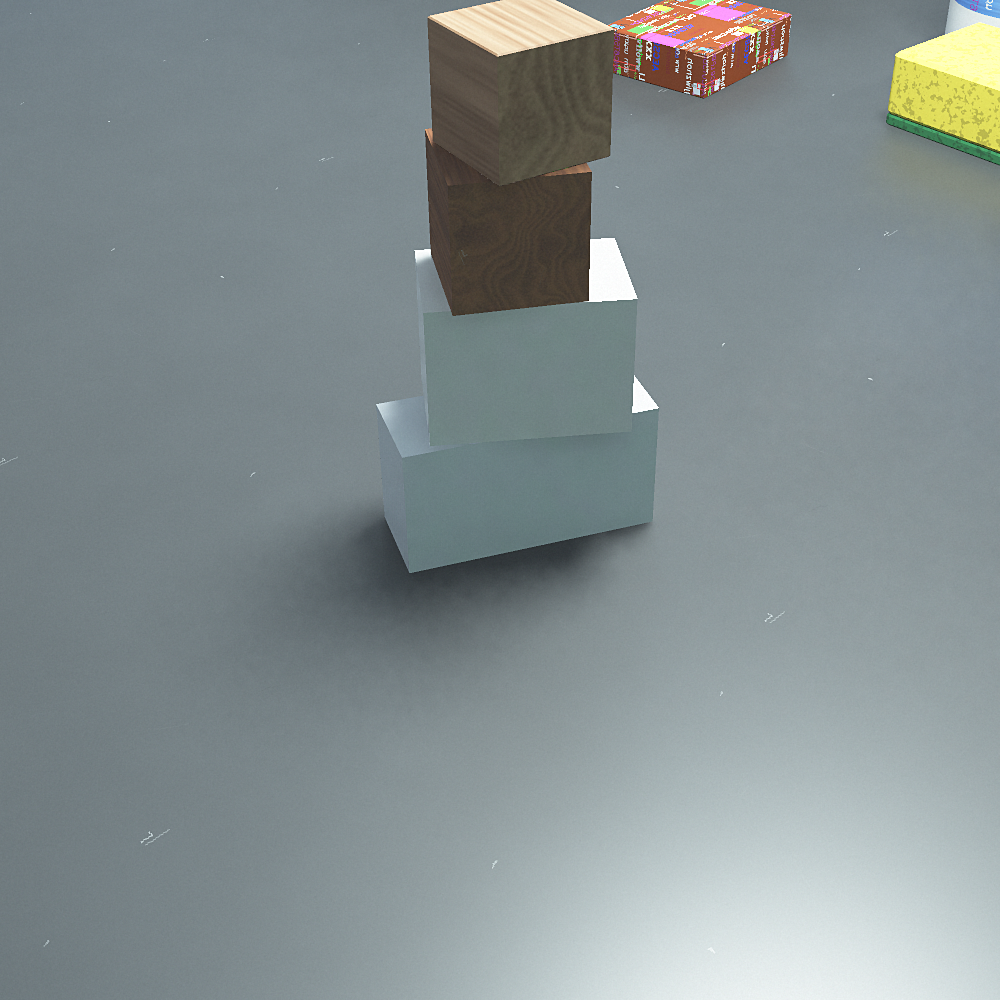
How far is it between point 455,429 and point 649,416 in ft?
0.23

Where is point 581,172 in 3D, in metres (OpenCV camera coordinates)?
(0.024, -0.096, 0.444)

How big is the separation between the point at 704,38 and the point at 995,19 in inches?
6.38

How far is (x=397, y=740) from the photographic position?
1.489 feet

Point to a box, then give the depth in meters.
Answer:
(699, 44), 0.859 meters

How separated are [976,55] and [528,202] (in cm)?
45.3

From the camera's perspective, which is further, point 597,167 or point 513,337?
point 597,167

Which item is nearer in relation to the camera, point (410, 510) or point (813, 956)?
point (813, 956)

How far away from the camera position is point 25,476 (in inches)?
22.38

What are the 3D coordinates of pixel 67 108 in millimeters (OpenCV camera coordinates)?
(-248, -224, 864)

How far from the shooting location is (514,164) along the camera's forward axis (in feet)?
1.43

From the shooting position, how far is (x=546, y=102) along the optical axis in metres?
0.43

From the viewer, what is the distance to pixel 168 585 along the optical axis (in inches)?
20.27

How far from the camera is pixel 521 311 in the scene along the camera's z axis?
0.47 meters

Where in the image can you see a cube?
(508, 235)

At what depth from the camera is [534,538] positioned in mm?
527

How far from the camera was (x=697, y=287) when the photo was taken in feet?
2.23

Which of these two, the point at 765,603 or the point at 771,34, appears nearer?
the point at 765,603
